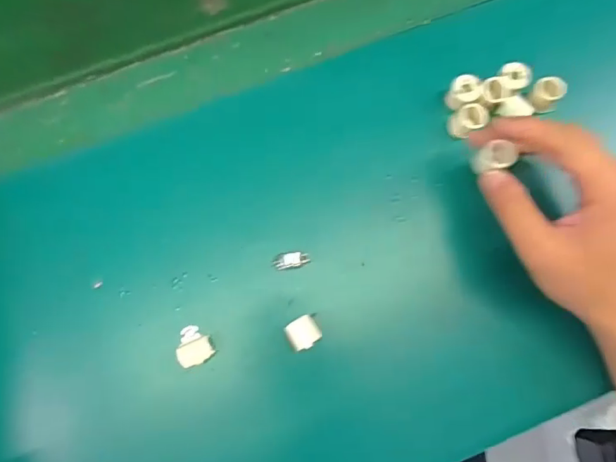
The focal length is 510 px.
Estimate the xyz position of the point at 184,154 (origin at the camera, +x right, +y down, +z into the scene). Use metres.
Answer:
(-0.096, -0.059, 0.392)

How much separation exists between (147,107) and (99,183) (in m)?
0.07

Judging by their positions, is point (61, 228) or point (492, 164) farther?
point (61, 228)

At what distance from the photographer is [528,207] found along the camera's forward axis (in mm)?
321

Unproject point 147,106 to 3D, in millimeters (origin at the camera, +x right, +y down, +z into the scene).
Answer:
(-119, -92, 378)

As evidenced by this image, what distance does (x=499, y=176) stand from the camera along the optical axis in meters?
0.33

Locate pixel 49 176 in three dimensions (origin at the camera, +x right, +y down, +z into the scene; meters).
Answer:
(-0.190, -0.039, 0.367)

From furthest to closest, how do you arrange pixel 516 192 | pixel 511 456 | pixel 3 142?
pixel 511 456, pixel 3 142, pixel 516 192

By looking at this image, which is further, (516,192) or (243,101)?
(243,101)

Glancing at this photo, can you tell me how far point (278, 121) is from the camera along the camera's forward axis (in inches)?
15.79

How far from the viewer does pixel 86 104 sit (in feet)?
1.23

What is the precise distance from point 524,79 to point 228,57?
0.714 feet

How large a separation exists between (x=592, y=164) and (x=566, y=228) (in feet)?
0.13

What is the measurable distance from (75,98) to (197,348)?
20.6 centimetres

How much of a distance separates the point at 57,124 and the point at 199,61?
0.11 meters

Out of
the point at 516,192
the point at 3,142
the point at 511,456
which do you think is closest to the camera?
the point at 516,192

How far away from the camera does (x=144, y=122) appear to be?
37.9 centimetres

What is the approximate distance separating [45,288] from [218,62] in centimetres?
21.6

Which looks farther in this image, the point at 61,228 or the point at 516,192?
the point at 61,228

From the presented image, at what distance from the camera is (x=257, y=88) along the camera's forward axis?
1.285ft

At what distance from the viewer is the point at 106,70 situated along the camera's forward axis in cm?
38.1

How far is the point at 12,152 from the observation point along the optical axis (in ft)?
1.19

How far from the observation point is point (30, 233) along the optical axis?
0.37m
